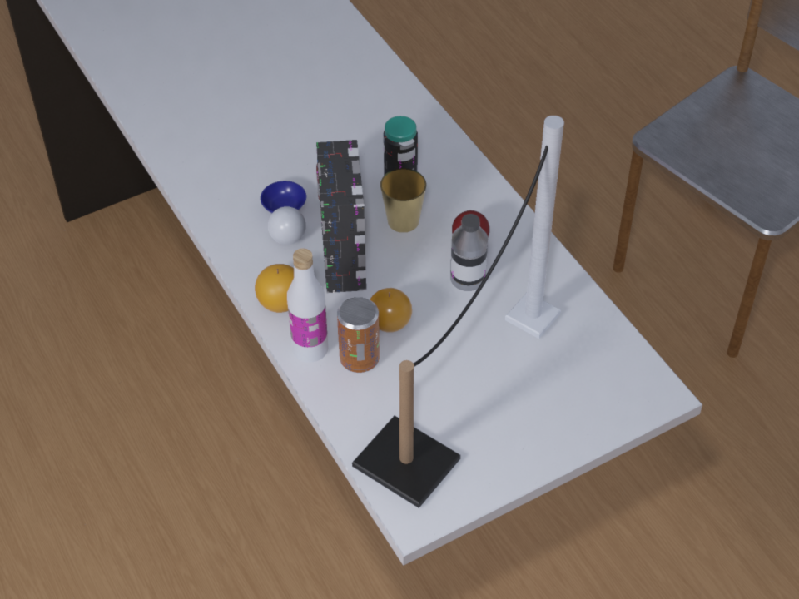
the bottle at x=307, y=310–the box at x=342, y=215 distance	0.17m
Distance (the can at x=358, y=334, the surface at x=608, y=407)	0.42m
viewer distance to the surface at x=402, y=172	2.50m
depth to the box at x=342, y=215	2.29m
the bottle at x=307, y=310 range from camera	2.24m
distance from camera to the can at x=358, y=334	2.25m
3D dist the surface at x=344, y=263 to the cup at x=403, y=198	0.22m
the cup at x=403, y=198 camera range	2.54m
